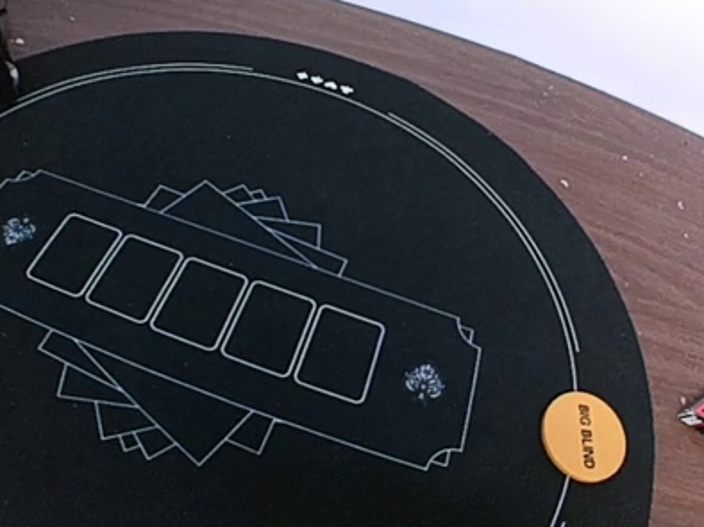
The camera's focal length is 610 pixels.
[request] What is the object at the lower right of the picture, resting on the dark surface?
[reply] An orange big blind button
[request] The orange big-blind button at column 583, row 436 to the surface at column 320, row 95, how far?
[reply] Roughly 0.273 m.
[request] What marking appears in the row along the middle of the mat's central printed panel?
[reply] A row of five rounded rectangular outlines is printed there in a pale colour.
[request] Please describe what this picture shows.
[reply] The picture shows a dark, rounded poker mat with pale printed lines lying on a brown wood-grain table, with an orange disc resting on it.
